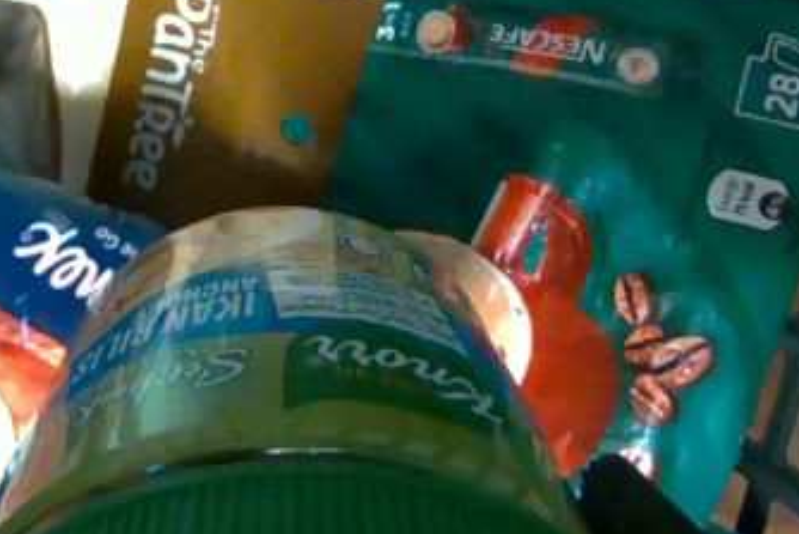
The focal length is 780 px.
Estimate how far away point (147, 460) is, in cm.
6.8
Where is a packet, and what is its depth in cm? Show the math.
Location: (714, 128)
Edge pixels: (376, 30), (795, 280)
Size in pixels = √((795 - 376)² + (280 - 30)²) = 488 px
Physical size ≈ 9.6 cm
Depth = focal length × physical size / size in pixels = 780 × 9.6 / 488 = 15.3 cm
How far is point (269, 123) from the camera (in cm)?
17.1
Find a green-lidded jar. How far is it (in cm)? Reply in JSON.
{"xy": [288, 511], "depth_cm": 6.2}
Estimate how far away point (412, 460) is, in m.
0.067
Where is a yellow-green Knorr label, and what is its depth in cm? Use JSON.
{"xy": [283, 338], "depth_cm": 8.0}
